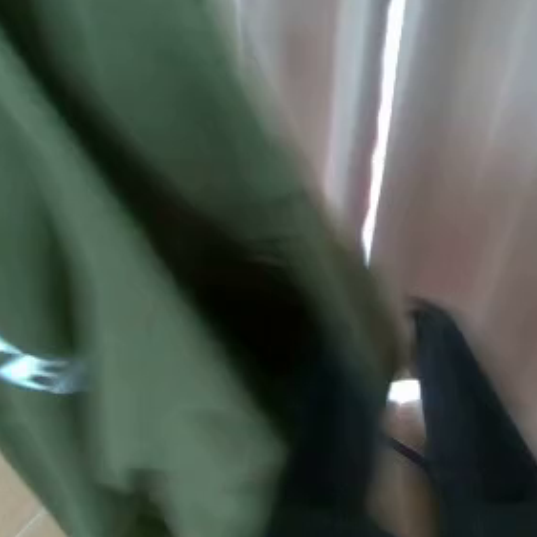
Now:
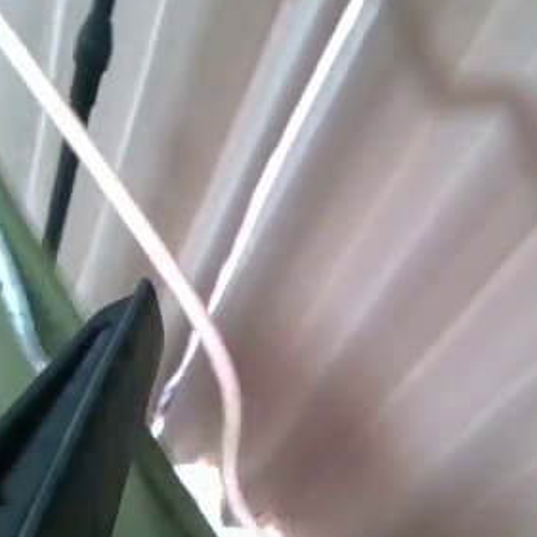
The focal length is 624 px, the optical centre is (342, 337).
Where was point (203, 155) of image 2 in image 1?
[315, 41]
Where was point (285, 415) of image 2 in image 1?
[479, 296]
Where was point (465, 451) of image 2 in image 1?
out of view
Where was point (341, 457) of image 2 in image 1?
out of view
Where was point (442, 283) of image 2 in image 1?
out of view
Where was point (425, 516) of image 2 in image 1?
out of view
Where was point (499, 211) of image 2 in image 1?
out of view
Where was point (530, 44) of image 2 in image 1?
out of view
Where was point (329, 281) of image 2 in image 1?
[489, 126]
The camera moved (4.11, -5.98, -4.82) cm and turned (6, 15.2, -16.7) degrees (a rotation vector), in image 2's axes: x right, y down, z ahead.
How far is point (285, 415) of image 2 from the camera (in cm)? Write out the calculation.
In image 1: (479, 296)
Lens distortion: small
With the camera's turn undone = (479, 296) rotated by (-6, -15.2, 16.7) degrees = (310, 377)
Parallax in y = 377 - 415 = -38 px
Pixels from centre = 377 - 337 = 40 px
Depth = (focal length * move down - pixels from centre * move ahead) / parallax = (624 * (-5.98) - 40 * (-4.82)) / (-38) = (-3731.52 - (-192.8)) / (-38) = -3538.72 / (-38) = 93.1 cm
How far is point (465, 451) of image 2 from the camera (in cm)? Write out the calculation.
In image 1: out of view, so can't triangulate
Depth: about 79.2 cm
